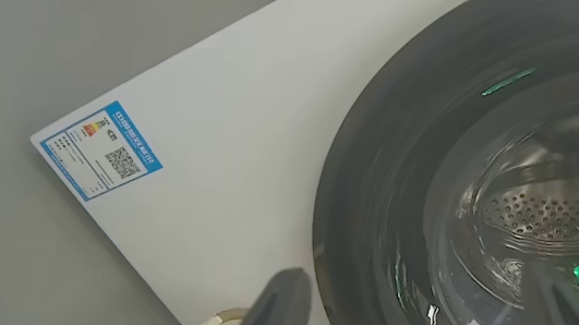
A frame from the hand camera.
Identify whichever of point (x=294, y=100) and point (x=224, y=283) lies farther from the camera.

Point (x=224, y=283).

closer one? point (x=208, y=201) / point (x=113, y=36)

Point (x=208, y=201).

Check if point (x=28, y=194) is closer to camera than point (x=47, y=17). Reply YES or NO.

YES.

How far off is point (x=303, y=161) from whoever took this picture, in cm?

47.5 centimeters.

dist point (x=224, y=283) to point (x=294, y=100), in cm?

21.7 centimeters.

